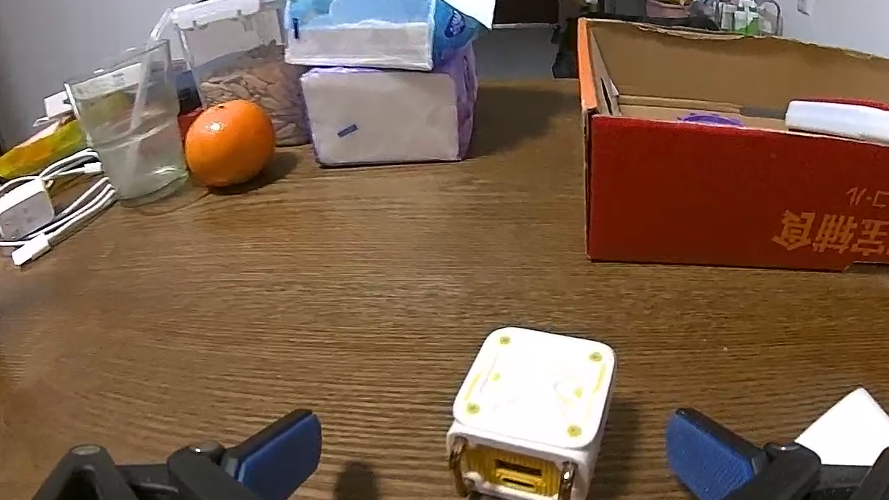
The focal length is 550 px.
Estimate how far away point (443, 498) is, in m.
0.155
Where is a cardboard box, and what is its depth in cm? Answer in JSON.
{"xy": [754, 193], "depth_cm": 21.0}
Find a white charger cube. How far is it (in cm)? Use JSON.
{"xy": [532, 403], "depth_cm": 14.1}
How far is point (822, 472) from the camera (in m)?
0.085
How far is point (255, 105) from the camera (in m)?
0.334
